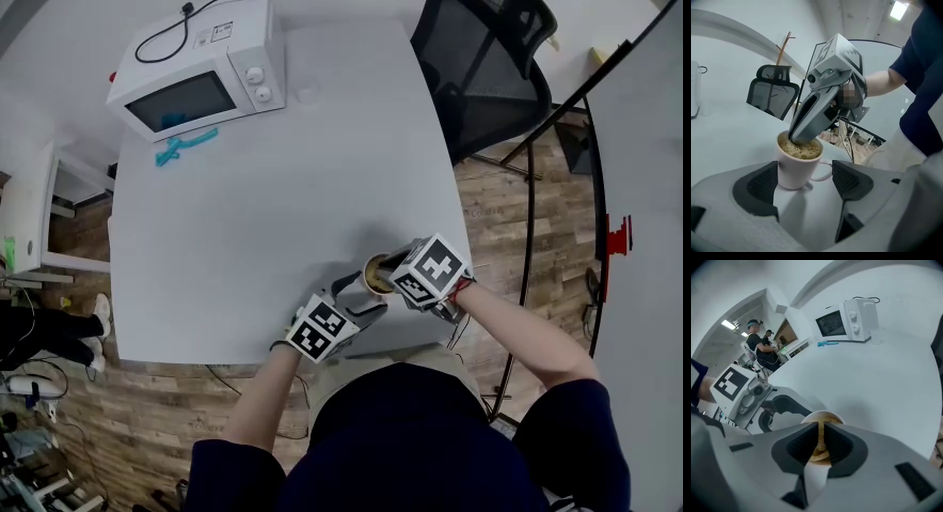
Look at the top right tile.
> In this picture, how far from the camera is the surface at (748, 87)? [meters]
0.594 meters from the camera.
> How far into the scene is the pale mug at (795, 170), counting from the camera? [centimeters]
Roughly 9.0 centimeters from the viewpoint.
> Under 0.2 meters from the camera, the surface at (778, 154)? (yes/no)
yes
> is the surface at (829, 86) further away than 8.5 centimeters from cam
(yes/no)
yes
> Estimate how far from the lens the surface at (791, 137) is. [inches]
The camera is 4.6 inches from the surface at (791, 137).
